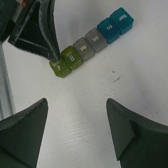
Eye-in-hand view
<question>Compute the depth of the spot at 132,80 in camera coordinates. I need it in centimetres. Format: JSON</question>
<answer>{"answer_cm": 24.9}</answer>
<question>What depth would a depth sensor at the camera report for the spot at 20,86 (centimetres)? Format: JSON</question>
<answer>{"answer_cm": 30.9}</answer>
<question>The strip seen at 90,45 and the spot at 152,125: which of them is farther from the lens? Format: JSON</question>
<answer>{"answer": "strip seen at 90,45"}</answer>
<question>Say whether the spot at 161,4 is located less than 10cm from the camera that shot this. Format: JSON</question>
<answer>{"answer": false}</answer>
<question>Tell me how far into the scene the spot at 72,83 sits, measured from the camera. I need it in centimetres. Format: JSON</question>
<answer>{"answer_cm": 27.7}</answer>
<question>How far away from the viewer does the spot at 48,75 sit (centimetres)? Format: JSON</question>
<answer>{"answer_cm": 29.4}</answer>
